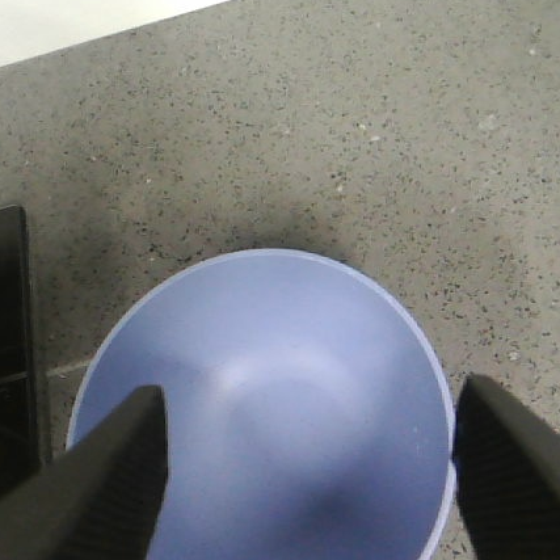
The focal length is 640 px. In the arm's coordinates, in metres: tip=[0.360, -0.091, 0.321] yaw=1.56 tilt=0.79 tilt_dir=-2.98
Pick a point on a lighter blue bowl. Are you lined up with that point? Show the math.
Lighter blue bowl: at (300, 378)
Going straight down, the gripper lands at: (389, 487)
Gap right in the image ≈ -0.042 m
Gap up in the image ≈ 0.055 m
Image right, in the arm's axes = (cos(yaw), sin(yaw)) = (cos(1.56), sin(1.56)) = (0.011, 1.000)
Image up, in the arm's axes = (-sin(yaw), cos(yaw)) = (-1.000, 0.011)
Move = gap right × image right + gap up × image up = -0.042 × (0.011, 1.000) + 0.055 × (-1.000, 0.011) = (-0.055, -0.041) m
Target = tip + move = (0.360, -0.091) + (-0.055, -0.041) = (0.305, -0.132) m
Length of the move = √((-0.055)² + (-0.041)²) = 0.069 m
Lined up (within 0.02 m)? 0.069 ≥ 0.02, so no
